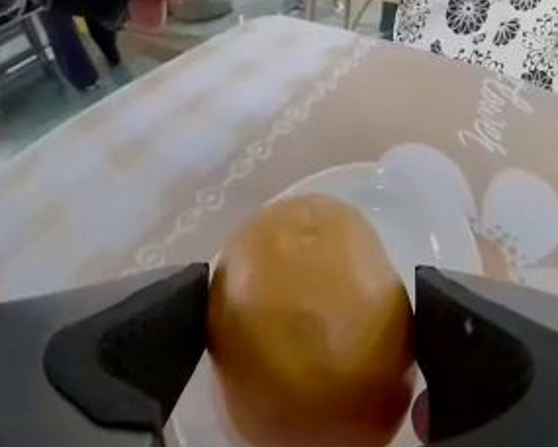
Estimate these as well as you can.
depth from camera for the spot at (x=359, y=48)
It's 270 mm away.
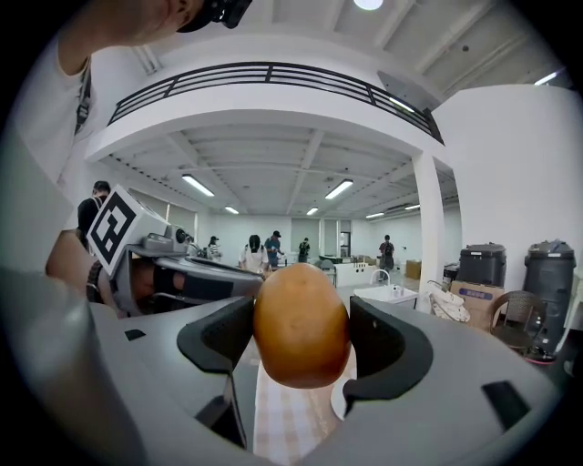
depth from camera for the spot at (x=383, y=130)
It's 1183 mm away.
